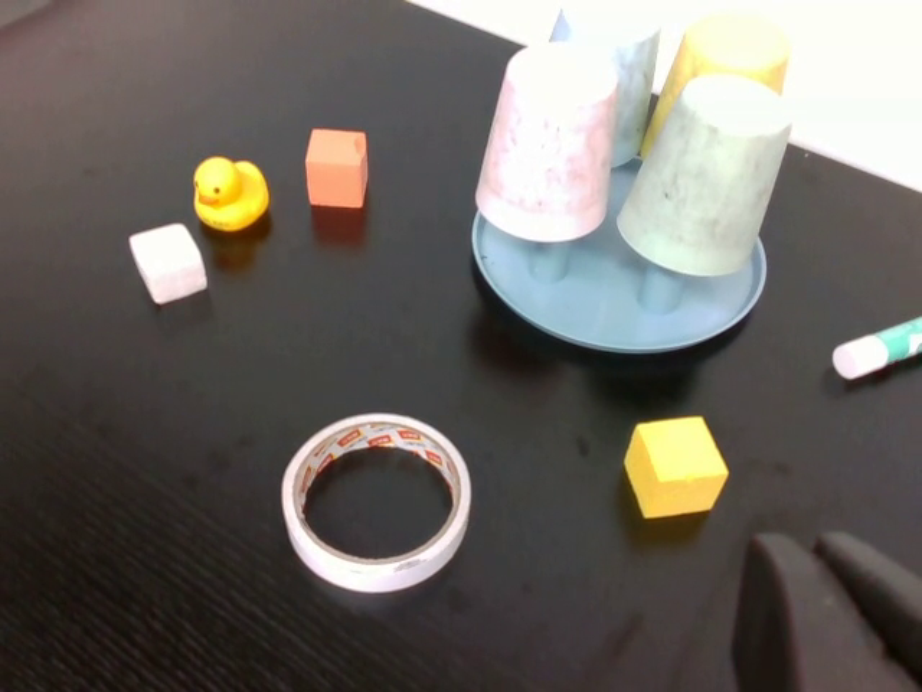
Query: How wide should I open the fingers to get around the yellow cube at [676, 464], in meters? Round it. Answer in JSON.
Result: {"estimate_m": 0.05}
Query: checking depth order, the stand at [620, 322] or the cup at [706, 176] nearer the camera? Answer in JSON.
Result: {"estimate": "cup"}
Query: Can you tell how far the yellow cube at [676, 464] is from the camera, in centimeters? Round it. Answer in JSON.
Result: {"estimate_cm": 43}
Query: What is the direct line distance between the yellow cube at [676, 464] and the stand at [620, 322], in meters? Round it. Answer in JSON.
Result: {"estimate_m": 0.13}
